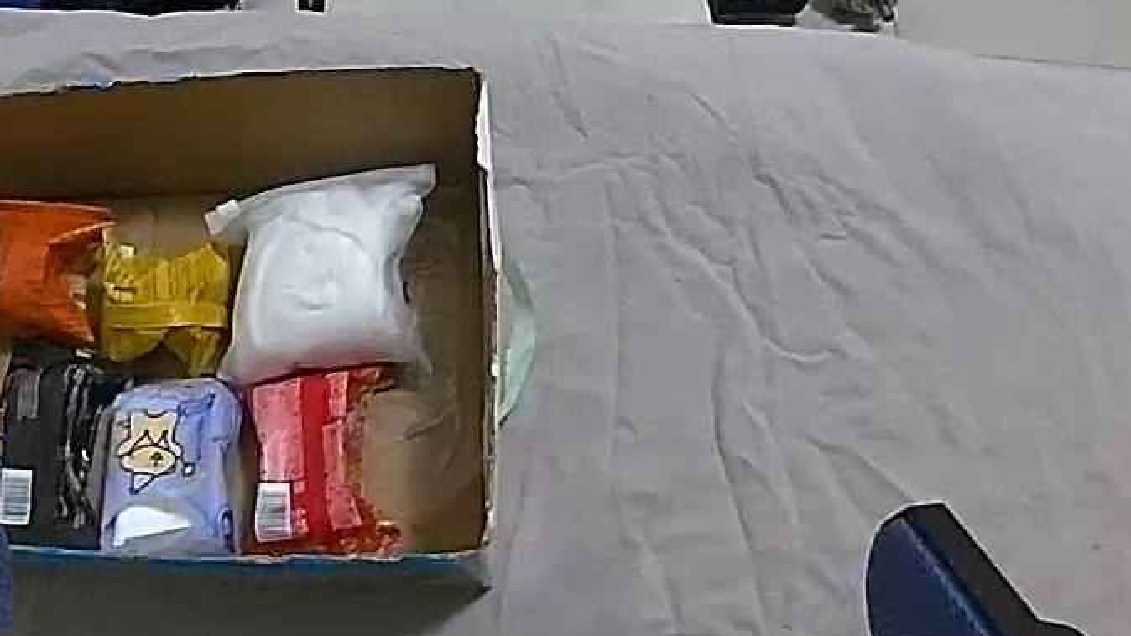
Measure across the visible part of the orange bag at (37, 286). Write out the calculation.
Physical span ~ 8.1 cm
Edge pixels: (29, 340), (52, 202)
Apparent span = sqrt((52 - 29)**2 + (340 - 202)**2) = 140 px
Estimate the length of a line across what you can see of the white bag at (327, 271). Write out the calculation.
Physical span ~ 10.3 cm
Edge pixels: (318, 180), (338, 367)
Apparent span = sqrt((338 - 318)**2 + (367 - 180)**2) = 188 px
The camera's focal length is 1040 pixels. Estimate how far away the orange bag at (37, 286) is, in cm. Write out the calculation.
Depth = focal length * physical span / apparent span = 1040 * 8.1 / 140 = 60.2 cm
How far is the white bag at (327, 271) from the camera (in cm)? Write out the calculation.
Depth = focal length * physical span / apparent span = 1040 * 10.3 / 188 = 57.0 cm
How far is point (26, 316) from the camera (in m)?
0.56
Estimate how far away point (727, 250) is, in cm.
59.0
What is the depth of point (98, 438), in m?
0.53
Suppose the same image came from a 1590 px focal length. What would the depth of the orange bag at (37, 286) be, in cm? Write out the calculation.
Depth = focal length * physical span / apparent span = 1590 * 8.1 / 140 = 92.0 cm
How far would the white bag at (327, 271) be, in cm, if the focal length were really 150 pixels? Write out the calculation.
Depth = focal length * physical span / apparent span = 150 * 10.3 / 188 = 8.2 cm
